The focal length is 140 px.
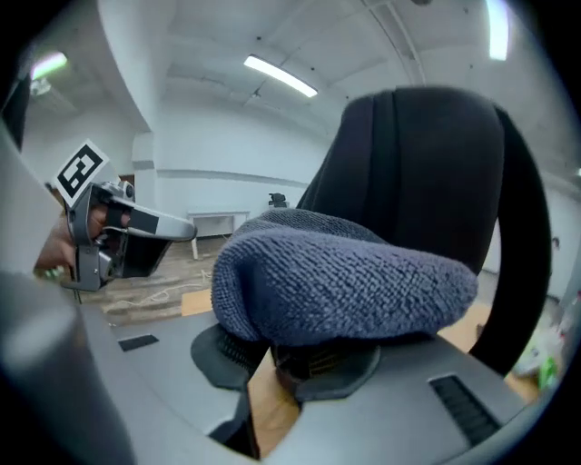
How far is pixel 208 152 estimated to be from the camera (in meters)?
2.350

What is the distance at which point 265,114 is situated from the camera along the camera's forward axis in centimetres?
269.4

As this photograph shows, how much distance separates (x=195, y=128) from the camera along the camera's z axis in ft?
6.645

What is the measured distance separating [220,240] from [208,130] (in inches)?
93.03

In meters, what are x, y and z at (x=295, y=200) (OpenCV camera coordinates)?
(0.227, -0.891, 3.968)

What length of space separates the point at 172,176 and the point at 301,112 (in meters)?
3.304

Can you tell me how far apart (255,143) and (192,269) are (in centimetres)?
289.1

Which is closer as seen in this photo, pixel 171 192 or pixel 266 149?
pixel 171 192

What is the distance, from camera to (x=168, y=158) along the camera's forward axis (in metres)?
1.931

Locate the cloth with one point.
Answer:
(344,276)

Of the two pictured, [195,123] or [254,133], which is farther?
[254,133]

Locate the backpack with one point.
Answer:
(427, 172)

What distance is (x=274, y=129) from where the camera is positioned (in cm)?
295.0

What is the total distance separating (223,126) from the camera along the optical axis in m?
2.322

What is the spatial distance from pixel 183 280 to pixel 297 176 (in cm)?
354.9

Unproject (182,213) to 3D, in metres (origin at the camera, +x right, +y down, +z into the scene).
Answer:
(-2.178, -0.344, 2.415)

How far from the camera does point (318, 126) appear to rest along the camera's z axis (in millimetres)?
3415

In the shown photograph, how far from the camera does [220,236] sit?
10.050ft
